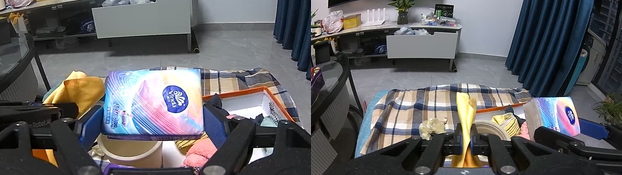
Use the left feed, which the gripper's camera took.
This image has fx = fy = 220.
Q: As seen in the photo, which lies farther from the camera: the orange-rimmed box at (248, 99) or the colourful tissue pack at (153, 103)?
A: The orange-rimmed box.
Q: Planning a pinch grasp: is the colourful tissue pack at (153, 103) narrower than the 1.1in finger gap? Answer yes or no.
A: No.
